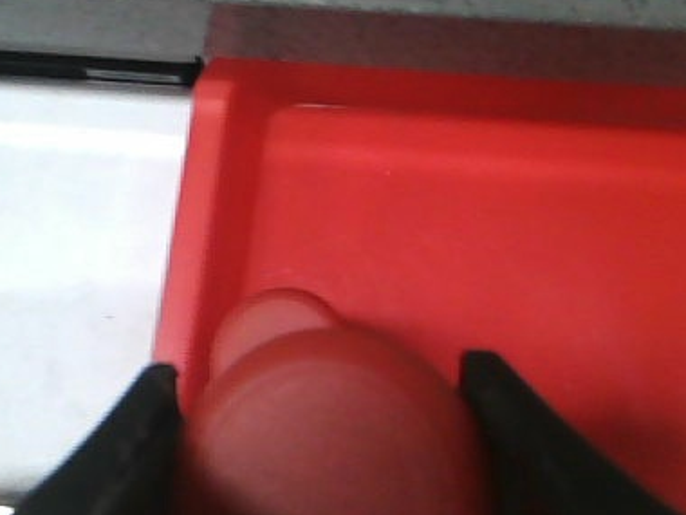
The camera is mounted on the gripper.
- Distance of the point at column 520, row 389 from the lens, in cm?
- roughly 10.1 cm
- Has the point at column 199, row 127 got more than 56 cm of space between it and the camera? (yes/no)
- no
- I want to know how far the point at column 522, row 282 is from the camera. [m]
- roughly 0.327 m
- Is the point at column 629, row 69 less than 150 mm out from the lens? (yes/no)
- no
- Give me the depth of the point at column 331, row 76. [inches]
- roughly 12.6 in
